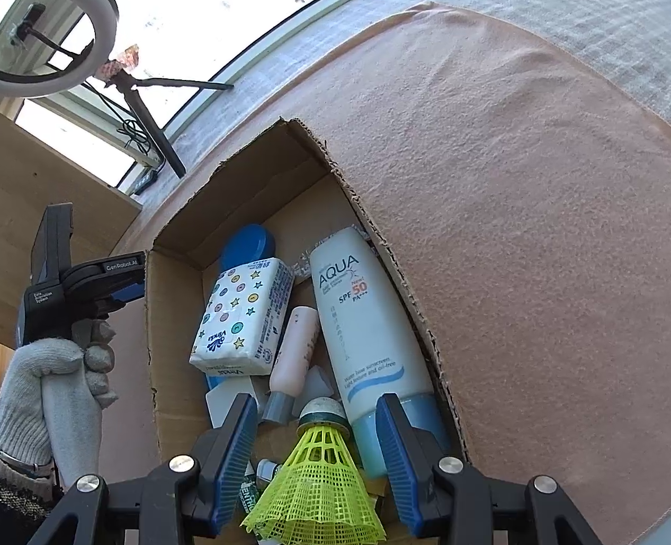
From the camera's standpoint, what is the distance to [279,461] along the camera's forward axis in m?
0.182

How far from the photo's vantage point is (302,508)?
0.321 feet

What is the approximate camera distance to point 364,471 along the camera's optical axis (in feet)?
0.438

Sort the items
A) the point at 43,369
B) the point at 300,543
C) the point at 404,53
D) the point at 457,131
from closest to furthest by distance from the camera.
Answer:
the point at 300,543 < the point at 43,369 < the point at 457,131 < the point at 404,53

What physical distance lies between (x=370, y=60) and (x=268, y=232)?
23.6 centimetres

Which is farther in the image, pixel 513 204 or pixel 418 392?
pixel 513 204

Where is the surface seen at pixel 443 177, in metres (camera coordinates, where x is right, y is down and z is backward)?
(0.074, -0.067, -0.212)

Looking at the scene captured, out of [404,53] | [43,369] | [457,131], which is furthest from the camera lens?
[404,53]

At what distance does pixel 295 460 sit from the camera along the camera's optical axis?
0.130 meters

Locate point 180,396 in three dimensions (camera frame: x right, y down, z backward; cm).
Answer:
(-10.9, 8.5, -19.9)

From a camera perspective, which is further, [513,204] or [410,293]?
[513,204]

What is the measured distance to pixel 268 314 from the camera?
19.2 centimetres

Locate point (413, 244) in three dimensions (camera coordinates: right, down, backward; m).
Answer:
(0.050, -0.018, -0.204)

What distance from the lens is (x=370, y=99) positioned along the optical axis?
281 mm

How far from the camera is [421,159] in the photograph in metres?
0.226

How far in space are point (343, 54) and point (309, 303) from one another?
1.053ft

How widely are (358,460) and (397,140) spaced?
8.95 inches

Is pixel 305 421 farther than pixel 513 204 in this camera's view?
No

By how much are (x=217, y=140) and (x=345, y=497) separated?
1.466 ft

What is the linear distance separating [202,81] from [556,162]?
50.1 cm

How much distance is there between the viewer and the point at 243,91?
0.447 m

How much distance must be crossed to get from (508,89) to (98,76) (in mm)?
481

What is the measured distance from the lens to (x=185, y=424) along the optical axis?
0.187 m
